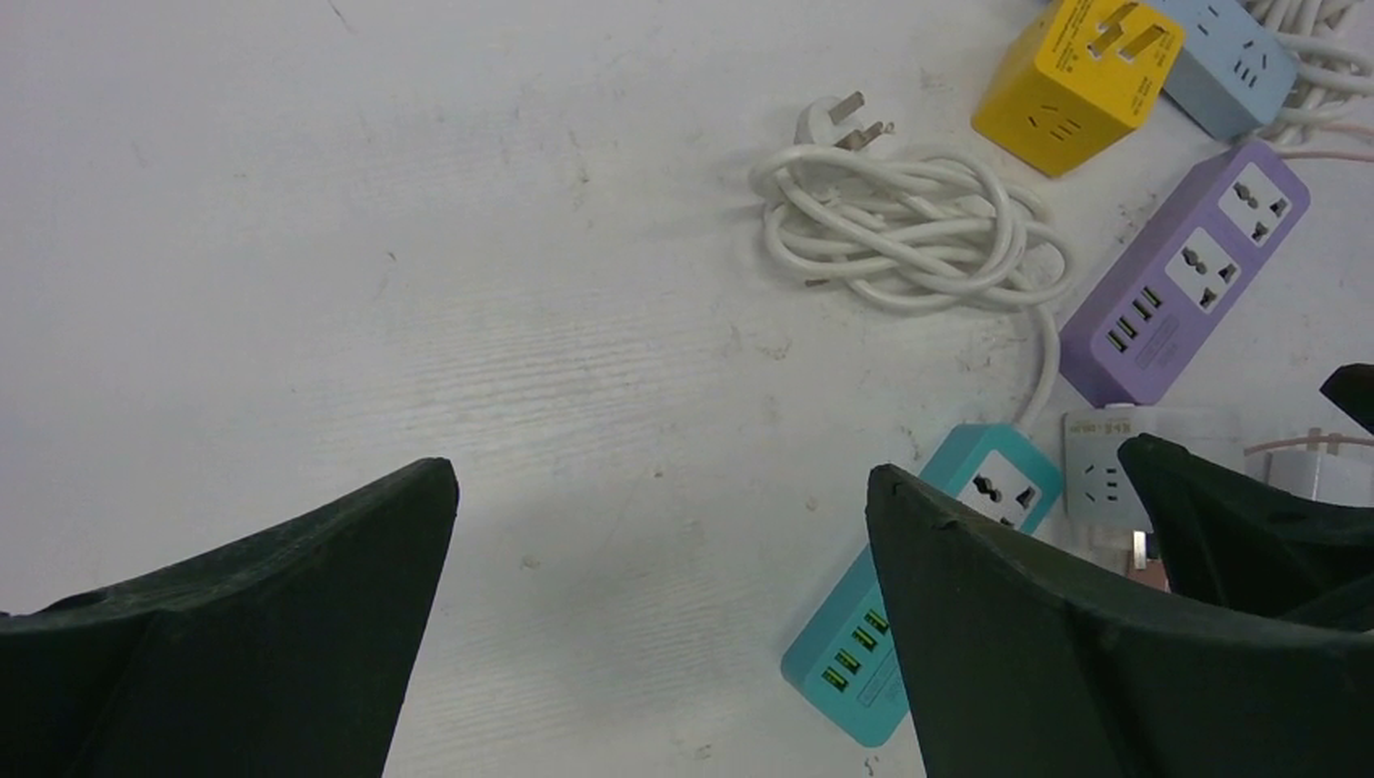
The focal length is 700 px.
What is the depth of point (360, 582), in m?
0.107
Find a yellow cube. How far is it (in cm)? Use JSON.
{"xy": [1084, 65], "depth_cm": 31.9}
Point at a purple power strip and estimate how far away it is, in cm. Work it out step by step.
Pixel: (1133, 336)
Endpoints: (1085, 396), (1277, 156)
Apparent size = √((1277 - 1085)² + (396 - 156)²) = 307 px
Actual size ≈ 16.4 cm
Distance = focal length × actual size / apparent size = 700 × 16.4 / 307 = 37.4 cm
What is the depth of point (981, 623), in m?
0.091
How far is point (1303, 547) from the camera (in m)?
0.199
